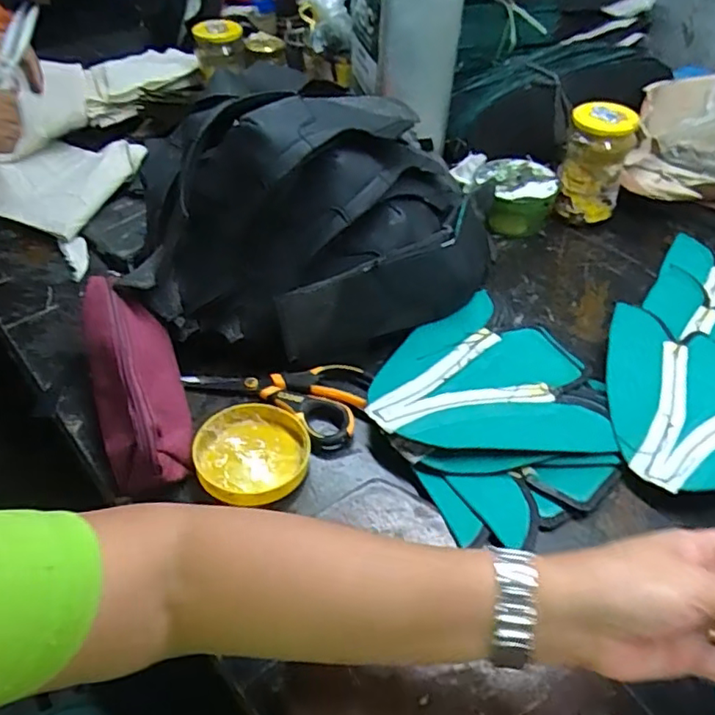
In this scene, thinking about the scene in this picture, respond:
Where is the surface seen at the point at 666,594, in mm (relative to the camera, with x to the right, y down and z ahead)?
(150, 116, 287)

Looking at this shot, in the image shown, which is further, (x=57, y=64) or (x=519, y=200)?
(x=57, y=64)

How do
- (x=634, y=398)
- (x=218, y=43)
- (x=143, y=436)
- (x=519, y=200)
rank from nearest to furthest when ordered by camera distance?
(x=143, y=436) → (x=634, y=398) → (x=519, y=200) → (x=218, y=43)

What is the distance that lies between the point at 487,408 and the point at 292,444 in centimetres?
16.9

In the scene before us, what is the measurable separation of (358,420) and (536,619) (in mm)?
268

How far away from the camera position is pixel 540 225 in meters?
0.737

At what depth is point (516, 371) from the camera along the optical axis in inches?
20.71

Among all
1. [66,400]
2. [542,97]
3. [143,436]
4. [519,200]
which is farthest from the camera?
[542,97]

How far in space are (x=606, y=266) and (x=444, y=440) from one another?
0.336 m

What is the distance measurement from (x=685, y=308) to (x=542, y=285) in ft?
0.473

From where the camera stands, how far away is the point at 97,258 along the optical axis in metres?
0.729

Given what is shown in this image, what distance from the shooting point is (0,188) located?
86.1 cm

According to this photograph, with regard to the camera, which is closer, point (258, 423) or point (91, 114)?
point (258, 423)

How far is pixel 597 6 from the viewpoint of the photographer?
44.11 inches

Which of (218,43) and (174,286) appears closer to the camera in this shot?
(174,286)

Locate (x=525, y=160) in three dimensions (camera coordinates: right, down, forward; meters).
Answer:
(0.208, -0.244, 0.729)

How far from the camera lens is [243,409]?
1.721 feet

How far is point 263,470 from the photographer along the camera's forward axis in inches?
19.38

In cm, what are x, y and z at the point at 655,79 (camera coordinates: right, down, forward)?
(39.0, -36.4, 77.3)

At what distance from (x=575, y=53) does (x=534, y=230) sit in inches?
10.04

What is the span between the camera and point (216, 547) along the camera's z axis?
313 mm

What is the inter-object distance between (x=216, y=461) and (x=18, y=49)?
3.005 ft

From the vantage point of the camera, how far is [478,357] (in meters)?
0.546
